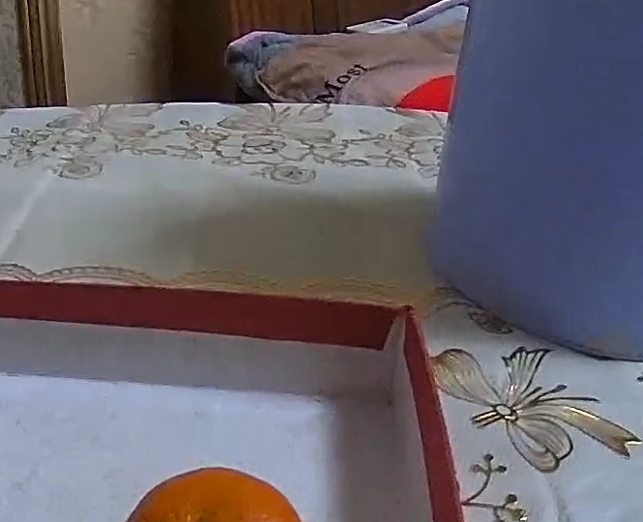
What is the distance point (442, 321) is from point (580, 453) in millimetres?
82

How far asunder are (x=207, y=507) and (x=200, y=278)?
0.589ft

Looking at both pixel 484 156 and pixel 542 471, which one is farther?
pixel 484 156

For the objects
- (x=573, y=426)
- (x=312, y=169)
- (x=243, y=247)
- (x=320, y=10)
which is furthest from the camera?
(x=320, y=10)

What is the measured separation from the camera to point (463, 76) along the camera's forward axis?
30.6 cm

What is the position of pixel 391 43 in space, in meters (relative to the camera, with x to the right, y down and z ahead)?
(0.118, -0.351, 1.122)

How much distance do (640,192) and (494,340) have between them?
0.08 metres

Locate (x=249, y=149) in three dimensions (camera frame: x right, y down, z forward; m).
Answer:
(-0.042, -0.069, 0.439)

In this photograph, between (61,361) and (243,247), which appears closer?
(61,361)

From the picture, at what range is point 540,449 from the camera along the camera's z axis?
0.716 feet

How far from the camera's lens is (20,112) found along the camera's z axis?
49.8 cm

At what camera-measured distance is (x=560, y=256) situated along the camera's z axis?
0.27 m

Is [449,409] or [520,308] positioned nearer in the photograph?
[449,409]

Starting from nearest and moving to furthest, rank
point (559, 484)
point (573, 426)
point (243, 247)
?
point (559, 484), point (573, 426), point (243, 247)

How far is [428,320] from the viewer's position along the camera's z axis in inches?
11.09

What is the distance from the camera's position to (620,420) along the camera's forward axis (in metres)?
0.24

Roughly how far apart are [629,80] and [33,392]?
0.766ft

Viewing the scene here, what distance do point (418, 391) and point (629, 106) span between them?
0.14 meters

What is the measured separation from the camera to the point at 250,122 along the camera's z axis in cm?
48.7

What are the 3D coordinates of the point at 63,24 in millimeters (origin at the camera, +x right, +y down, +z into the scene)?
(-364, -360, 978)

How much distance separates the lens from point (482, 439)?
0.723 ft

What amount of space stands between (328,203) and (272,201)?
0.095 ft

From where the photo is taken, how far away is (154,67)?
3.709 feet
